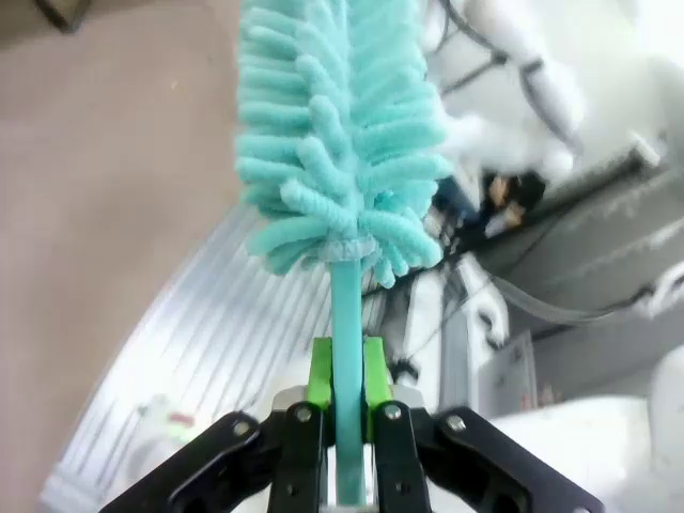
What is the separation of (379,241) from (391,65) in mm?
60

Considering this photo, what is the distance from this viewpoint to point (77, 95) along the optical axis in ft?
1.410

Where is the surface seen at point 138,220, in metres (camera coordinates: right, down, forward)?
(-0.263, -0.054, 0.452)

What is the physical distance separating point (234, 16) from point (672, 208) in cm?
313.9

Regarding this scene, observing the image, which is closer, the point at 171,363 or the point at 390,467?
the point at 390,467

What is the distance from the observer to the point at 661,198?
2.291 m

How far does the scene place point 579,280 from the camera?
2571 millimetres

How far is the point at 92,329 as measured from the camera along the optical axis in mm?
357

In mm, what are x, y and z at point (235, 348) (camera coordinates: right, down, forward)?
(-184, 150, 645)

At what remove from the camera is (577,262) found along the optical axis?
2644mm

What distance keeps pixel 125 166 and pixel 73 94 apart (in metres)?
0.147

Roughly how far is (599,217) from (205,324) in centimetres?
312.9

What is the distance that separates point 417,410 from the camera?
0.105 metres

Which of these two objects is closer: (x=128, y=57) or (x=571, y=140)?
(x=128, y=57)

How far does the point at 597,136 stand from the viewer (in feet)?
9.100

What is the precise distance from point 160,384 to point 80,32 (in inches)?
23.36

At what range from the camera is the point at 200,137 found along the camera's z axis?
0.592 metres

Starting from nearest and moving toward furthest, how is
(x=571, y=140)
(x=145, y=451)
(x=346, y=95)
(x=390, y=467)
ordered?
(x=390, y=467), (x=346, y=95), (x=145, y=451), (x=571, y=140)

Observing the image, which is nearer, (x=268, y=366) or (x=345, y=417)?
(x=345, y=417)

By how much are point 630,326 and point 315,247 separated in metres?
2.849

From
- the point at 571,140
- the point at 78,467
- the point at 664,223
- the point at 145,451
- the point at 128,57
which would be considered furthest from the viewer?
the point at 664,223

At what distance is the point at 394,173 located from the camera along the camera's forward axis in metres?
0.117

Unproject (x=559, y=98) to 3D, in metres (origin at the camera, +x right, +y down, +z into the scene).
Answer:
(0.430, -0.323, 0.635)
